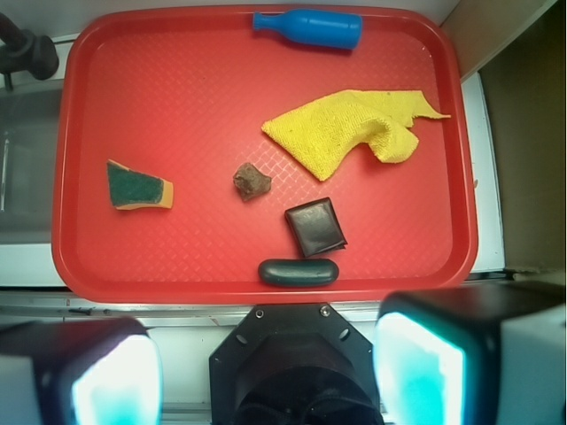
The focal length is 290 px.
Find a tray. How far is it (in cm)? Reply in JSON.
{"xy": [80, 133], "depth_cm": 28.7}
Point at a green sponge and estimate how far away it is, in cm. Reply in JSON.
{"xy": [138, 188], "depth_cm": 25.6}
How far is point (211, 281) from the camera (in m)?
0.28
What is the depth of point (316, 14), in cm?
27.8
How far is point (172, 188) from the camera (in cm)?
27.7
